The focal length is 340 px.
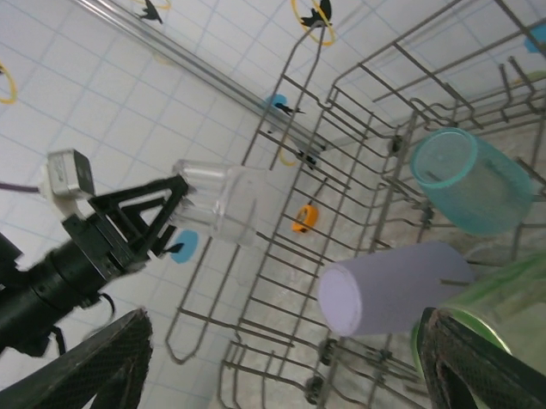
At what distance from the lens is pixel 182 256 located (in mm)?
764

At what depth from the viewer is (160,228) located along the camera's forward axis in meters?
0.294

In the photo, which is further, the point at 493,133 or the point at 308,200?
the point at 308,200

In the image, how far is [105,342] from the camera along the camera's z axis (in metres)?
0.073

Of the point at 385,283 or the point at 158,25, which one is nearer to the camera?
the point at 385,283

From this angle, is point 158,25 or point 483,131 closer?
point 483,131

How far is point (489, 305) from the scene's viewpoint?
0.576 feet

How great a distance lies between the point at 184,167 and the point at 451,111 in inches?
14.86

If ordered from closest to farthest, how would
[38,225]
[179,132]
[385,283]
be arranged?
1. [385,283]
2. [38,225]
3. [179,132]

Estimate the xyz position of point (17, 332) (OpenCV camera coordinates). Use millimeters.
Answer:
(-220, 111, 288)

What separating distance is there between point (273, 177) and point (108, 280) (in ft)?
1.972

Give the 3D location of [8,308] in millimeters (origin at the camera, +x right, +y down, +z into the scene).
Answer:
(-226, 89, 286)

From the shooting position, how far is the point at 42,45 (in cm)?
65.8

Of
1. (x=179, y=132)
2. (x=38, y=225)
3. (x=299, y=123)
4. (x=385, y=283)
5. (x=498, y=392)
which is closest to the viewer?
(x=498, y=392)

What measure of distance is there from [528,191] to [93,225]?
373 millimetres

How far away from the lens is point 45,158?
661 millimetres

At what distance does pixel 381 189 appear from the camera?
510 mm

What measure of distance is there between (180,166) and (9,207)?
1.706ft

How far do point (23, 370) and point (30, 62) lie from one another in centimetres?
58.5

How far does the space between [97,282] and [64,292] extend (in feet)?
0.091

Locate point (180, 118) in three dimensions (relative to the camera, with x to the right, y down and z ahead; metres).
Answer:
(-0.209, -0.196, 0.765)

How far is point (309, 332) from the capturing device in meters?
0.546

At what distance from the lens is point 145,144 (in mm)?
736
